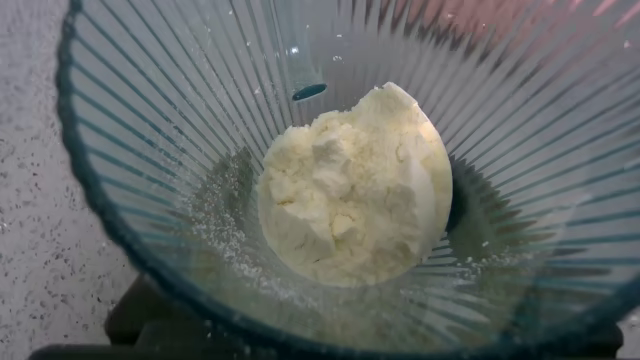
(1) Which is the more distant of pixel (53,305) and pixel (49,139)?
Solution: Pixel (49,139).
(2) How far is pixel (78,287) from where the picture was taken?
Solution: 17.8 centimeters.
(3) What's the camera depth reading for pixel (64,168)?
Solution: 20.4 centimeters.
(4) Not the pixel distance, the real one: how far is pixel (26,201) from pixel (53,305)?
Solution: 7.0 centimeters.
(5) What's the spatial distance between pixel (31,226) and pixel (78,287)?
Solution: 5.3 centimeters.
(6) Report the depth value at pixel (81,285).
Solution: 17.8 centimeters.
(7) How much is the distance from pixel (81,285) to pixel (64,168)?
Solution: 7.7 centimeters.
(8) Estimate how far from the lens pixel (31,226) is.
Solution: 19.2 centimeters.
